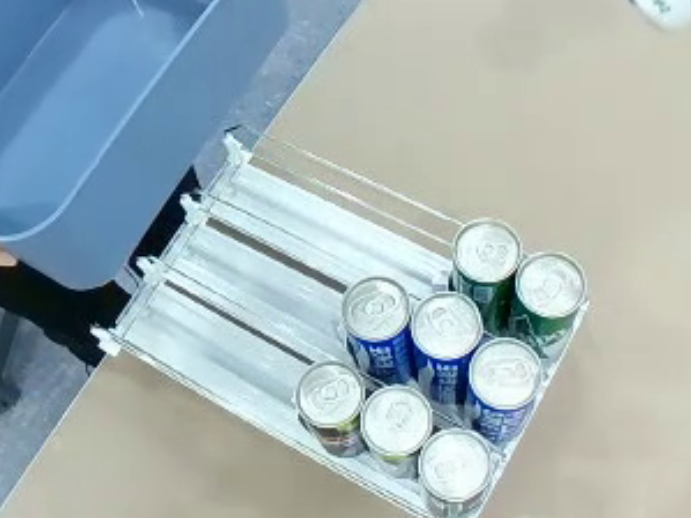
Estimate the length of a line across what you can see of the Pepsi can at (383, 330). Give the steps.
Real span ≈ 4.3 cm
Endpoints: (348, 332), (408, 329)
Span in pixels = √((408 − 348)² + (332 − 329)²) = 60 px
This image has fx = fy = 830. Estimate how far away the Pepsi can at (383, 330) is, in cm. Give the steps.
Distance from the camera = focal length × real span ÷ span in pixels = 830 × 4.3 ÷ 60 = 59.5 cm
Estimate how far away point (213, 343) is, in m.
0.761
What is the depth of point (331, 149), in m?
0.818
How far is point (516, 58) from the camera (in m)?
0.821
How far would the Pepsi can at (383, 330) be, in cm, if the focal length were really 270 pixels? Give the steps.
Distance from the camera = focal length × real span ÷ span in pixels = 270 × 4.3 ÷ 60 = 19.4 cm
